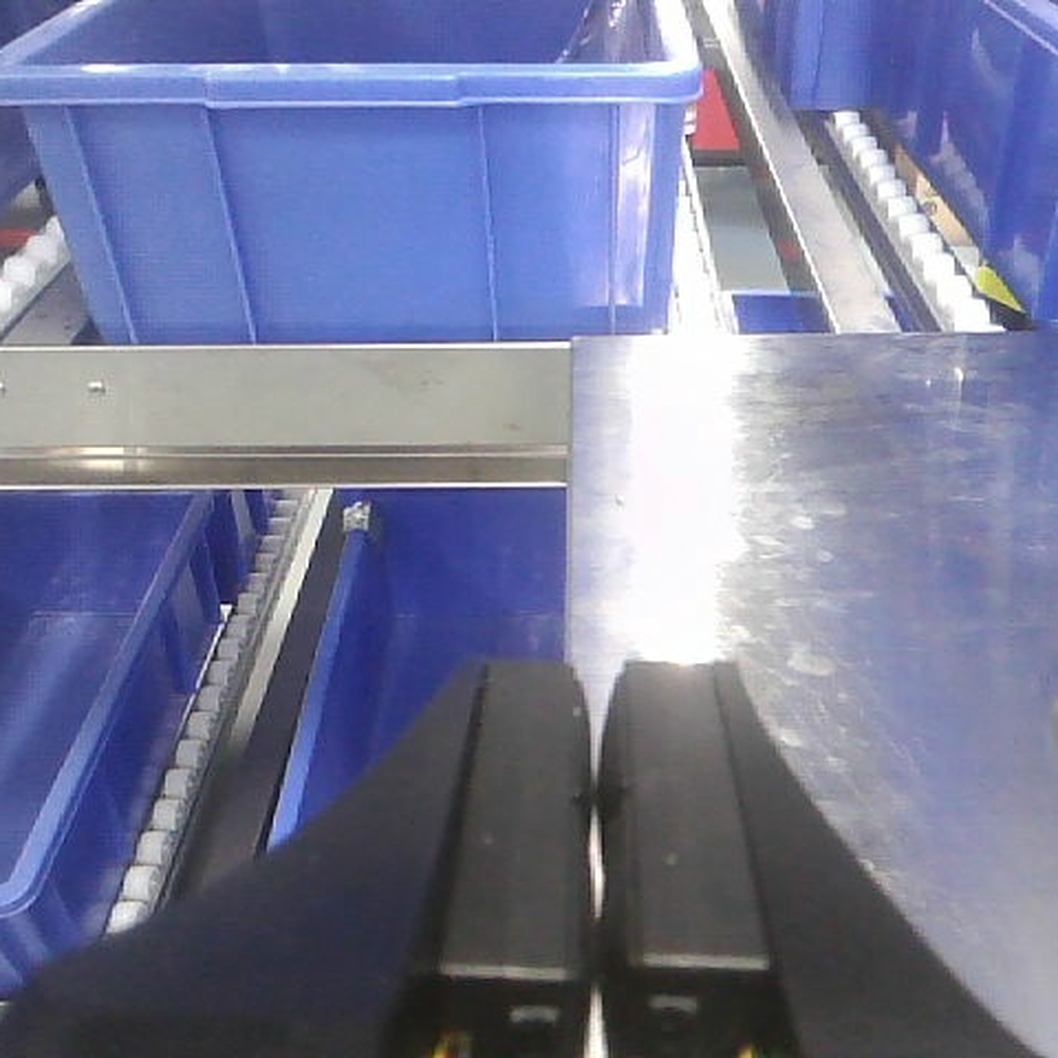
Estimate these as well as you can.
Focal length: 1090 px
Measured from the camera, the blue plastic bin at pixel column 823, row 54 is 91.4 centimetres away.
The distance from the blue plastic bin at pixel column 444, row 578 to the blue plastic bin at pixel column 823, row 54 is 61.6 centimetres.
